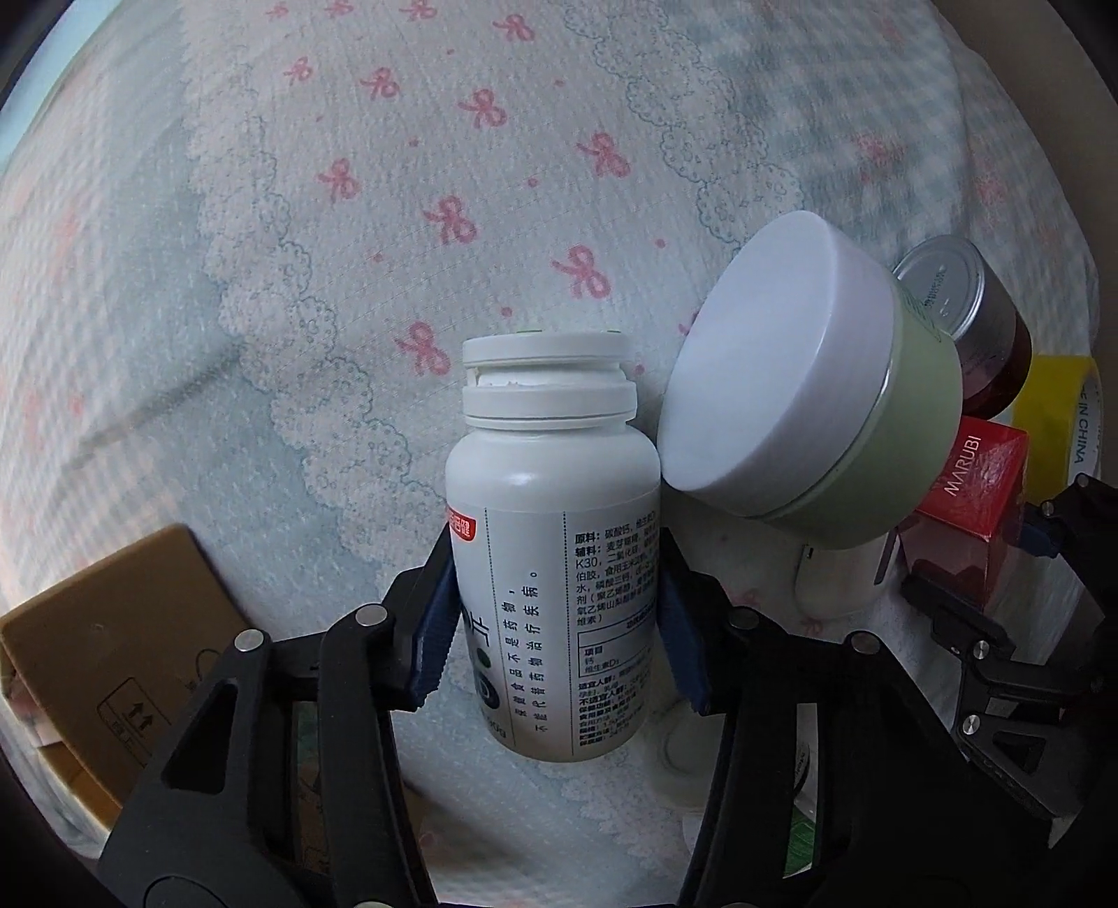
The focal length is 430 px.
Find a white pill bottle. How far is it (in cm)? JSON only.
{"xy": [553, 487], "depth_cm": 7.6}
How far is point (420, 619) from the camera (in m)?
0.07
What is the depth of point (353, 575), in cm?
12.2
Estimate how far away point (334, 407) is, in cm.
11.3
